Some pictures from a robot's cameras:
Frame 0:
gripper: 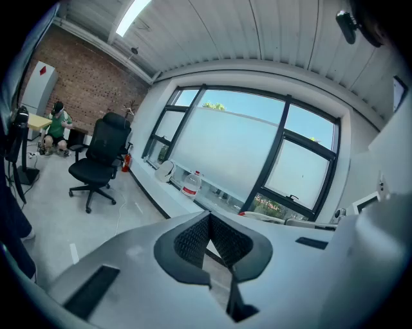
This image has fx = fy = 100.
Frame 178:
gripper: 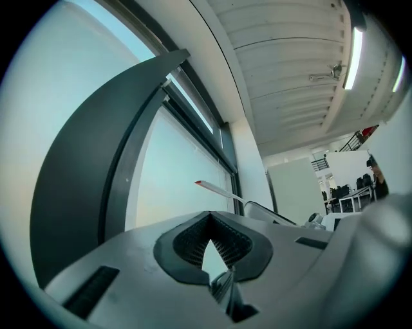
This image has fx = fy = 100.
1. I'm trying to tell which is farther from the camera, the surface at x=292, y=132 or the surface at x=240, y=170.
the surface at x=292, y=132
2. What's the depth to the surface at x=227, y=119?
120 centimeters
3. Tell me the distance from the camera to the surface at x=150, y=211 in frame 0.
132 centimeters
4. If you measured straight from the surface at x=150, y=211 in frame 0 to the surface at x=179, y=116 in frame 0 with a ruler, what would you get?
198 centimeters
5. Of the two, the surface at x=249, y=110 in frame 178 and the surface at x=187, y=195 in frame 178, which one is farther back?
the surface at x=249, y=110 in frame 178
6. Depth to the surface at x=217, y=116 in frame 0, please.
164 centimeters
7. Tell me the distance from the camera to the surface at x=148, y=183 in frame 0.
163 centimeters
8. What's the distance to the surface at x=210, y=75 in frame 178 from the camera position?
72 centimeters
